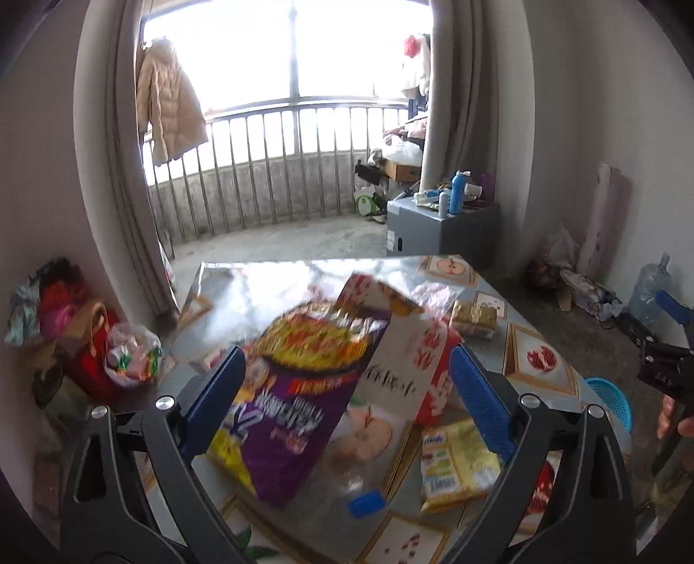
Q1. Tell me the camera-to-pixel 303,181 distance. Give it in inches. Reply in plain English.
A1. Close to 86.8 inches.

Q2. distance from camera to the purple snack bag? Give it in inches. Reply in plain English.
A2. Roughly 7.9 inches from the viewpoint.

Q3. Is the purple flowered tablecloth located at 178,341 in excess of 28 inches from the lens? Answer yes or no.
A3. This image doesn't seem to have a purple flowered tablecloth in it.

